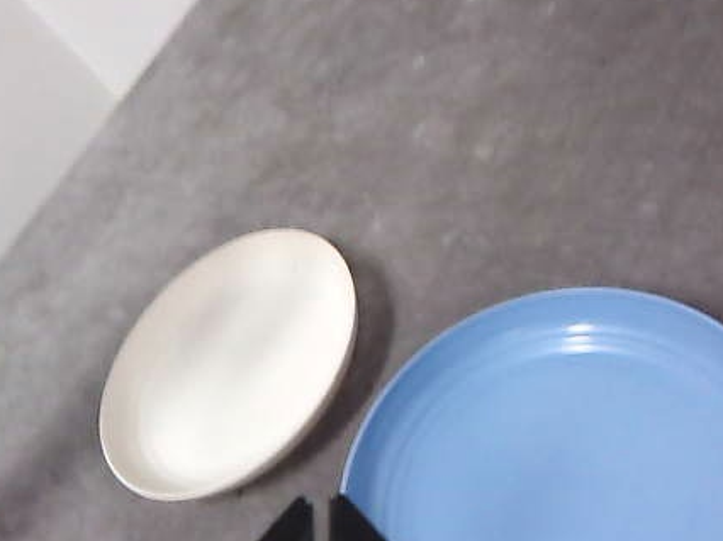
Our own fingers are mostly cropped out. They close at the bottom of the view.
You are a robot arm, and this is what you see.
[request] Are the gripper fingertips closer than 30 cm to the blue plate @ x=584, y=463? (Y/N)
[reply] Y
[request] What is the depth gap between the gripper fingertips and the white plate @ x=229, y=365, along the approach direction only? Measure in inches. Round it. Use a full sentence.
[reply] In the pointing direction, the distance still to close between the jaws and the white plate @ x=229, y=365 is 14 in.
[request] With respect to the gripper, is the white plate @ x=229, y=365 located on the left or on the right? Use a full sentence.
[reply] The lateral correction needed for the white plate @ x=229, y=365 is to the left.
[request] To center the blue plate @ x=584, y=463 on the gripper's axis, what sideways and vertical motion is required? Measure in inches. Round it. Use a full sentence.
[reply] Move the gripper 5 in to the right and 4 in down.
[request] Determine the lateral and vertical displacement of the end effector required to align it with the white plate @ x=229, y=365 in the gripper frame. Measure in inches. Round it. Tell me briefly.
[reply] Move 2 in to the left and 5 in down.
